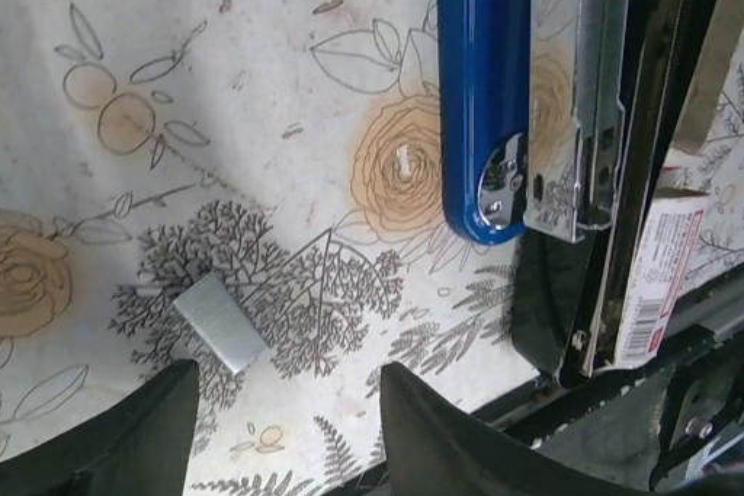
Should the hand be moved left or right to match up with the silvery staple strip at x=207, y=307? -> It's left for the silvery staple strip at x=207, y=307.
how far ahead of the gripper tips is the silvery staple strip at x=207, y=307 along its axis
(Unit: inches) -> Approx. 0.3 inches.
